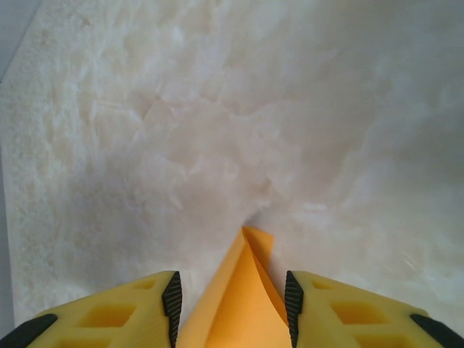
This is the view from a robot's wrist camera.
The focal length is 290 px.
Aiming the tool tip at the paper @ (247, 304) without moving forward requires 0.4 in right and 2.9 in down.
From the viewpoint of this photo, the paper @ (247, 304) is 6.9 in away.
